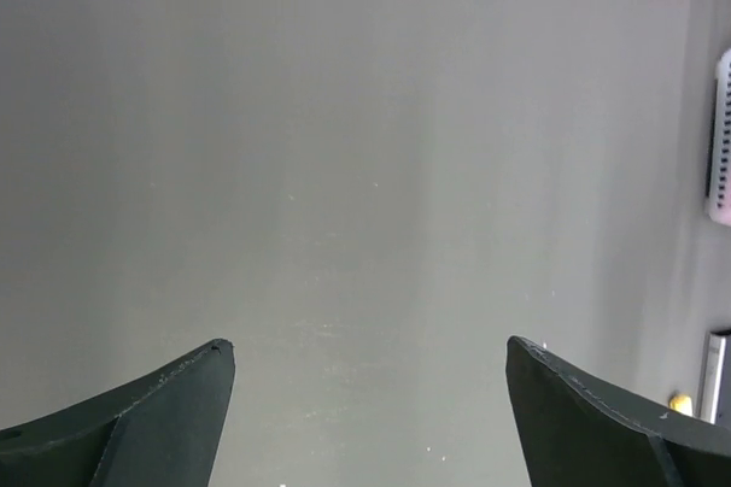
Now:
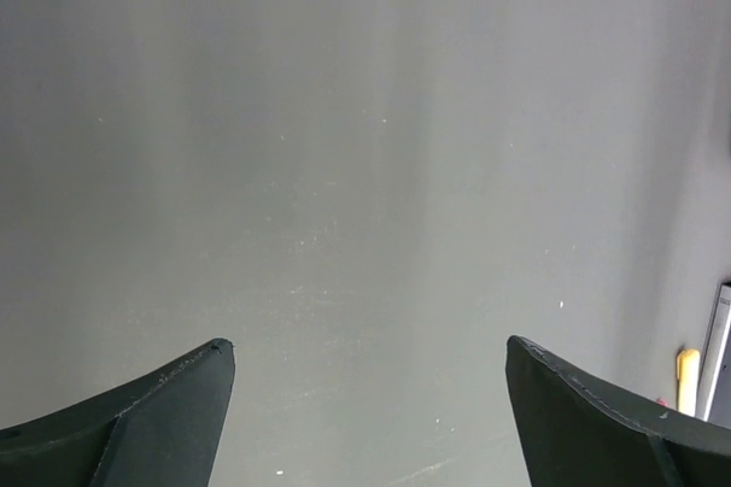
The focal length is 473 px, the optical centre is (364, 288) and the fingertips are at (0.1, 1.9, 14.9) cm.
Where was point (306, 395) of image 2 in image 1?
[308, 416]
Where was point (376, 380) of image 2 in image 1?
[373, 406]
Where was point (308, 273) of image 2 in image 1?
[310, 308]
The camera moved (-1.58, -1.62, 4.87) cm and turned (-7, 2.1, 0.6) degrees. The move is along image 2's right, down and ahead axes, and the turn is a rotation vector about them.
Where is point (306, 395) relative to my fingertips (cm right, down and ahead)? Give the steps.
Match in image 1: (308, 416)
Lens distortion: small
With the camera's turn undone = (308, 416) rotated by (7, -2.1, -0.6) degrees = (293, 357)
Shift in y = 357 - 395 = -38 px
Pixels from centre = 357 - 288 = 69 px
Depth = (focal length * move down - pixels from centre * move ahead) / shift = (473 * (-1.62) - 69 * 4.87) / (-38) = (-766.26 - 336.03) / (-38) = -1102.29 / (-38) = 29.0 cm
Right of the camera = (x - centre x) * depth / focal length = (306 - 364) * 29.0 / 473 = -3.6 cm
Down from the camera = (y - centre y) * depth / focal length = (395 - 288) * 29.0 / 473 = 6.6 cm
Offset = (right, down, depth) - fingertips = (-3.6, 6.6, 29.0) - (0.1, 1.9, 14.9) = (-3.7, 4.7, 14.1) cm
If I closed now, would that point be between the fingertips? no
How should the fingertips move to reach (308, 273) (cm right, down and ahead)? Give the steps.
Match in image 1: (310, 308)
Lens distortion: small
With the camera's turn undone = (310, 308) rotated by (7, -2.1, -0.6) degrees = (292, 251)
Shift in y = 251 - 273 = -22 px
Pixels from centre = 251 - 288 = -37 px
Depth = (focal length * move down - pixels from centre * move ahead) / shift = (473 * (-1.62) - (-37) * 4.87) / (-22) = (-766.26 - (-180.19)) / (-22) = -586.07 / (-22) = 26.6 cm
Right of the camera = (x - centre x) * depth / focal length = (308 - 364) * 26.6 / 473 = -3.1 cm
Down from the camera = (y - centre y) * depth / focal length = (273 - 288) * 26.6 / 473 = -0.8 cm
Offset = (right, down, depth) - fingertips = (-3.1, -0.8, 26.6) - (0.1, 1.9, 14.9) = (-3.2, -2.7, 11.7) cm
If I closed now, would that point be between the fingertips? no
